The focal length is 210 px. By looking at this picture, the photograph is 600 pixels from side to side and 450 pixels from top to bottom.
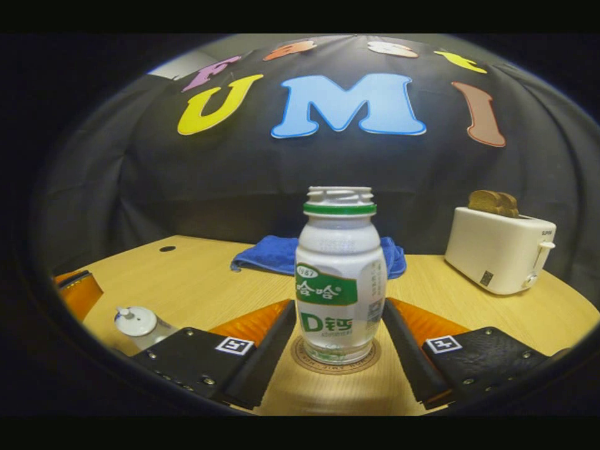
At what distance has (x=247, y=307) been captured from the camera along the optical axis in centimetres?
25.6

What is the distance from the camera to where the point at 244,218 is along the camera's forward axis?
0.590 metres

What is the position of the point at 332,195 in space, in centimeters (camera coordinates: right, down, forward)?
(1.7, -1.8, 10.6)

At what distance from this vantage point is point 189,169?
62.6 cm

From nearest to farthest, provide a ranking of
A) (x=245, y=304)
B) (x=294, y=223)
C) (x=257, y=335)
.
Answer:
1. (x=257, y=335)
2. (x=245, y=304)
3. (x=294, y=223)

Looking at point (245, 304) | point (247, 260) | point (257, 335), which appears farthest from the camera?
point (247, 260)

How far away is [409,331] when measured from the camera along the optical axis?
8.4 cm

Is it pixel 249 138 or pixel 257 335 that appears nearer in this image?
pixel 257 335

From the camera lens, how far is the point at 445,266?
0.327m

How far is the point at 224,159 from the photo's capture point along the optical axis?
56.2cm

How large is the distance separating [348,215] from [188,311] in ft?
0.899

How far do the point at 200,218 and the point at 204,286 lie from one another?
39.7cm

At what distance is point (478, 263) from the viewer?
22.9cm

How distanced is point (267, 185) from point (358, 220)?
464 millimetres

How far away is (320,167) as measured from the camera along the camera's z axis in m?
0.477

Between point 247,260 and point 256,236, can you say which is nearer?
point 247,260

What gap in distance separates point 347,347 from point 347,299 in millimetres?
53

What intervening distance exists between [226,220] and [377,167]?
18.10 inches

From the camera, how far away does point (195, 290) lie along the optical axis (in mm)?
305

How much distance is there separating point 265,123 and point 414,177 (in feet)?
1.343

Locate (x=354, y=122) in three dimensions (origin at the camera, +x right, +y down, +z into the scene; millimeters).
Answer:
(118, -282, 423)

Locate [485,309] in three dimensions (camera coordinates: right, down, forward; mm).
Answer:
(241, 121, 166)

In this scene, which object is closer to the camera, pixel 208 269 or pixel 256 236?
pixel 208 269
